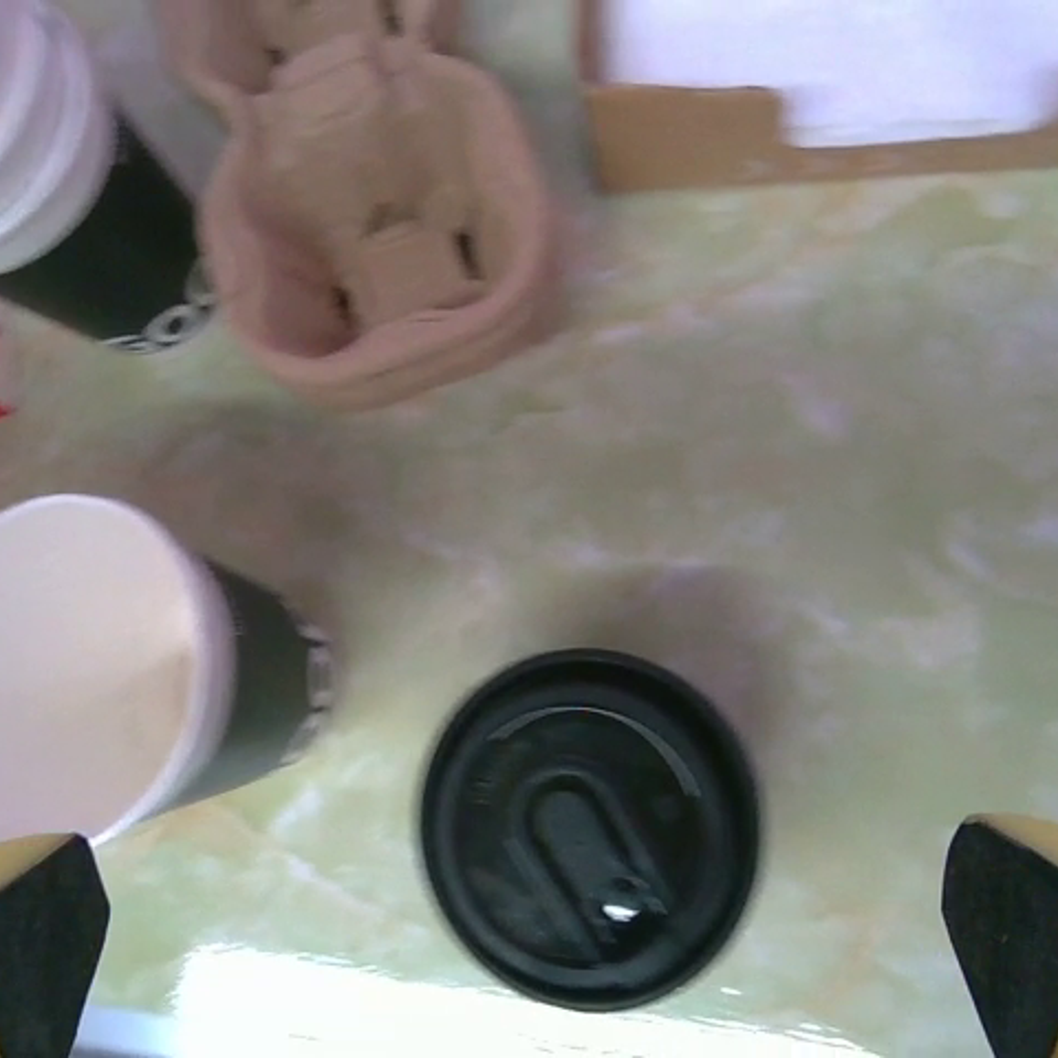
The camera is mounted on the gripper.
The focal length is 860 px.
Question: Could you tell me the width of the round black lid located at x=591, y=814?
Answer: Probably around 8.3 cm.

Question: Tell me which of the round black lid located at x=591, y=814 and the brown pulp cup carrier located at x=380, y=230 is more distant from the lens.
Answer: The brown pulp cup carrier, by depth.

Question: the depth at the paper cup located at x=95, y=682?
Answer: Approximately 20.7 cm.

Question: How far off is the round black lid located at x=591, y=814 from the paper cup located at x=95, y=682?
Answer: Somewhere around 12.4 cm.

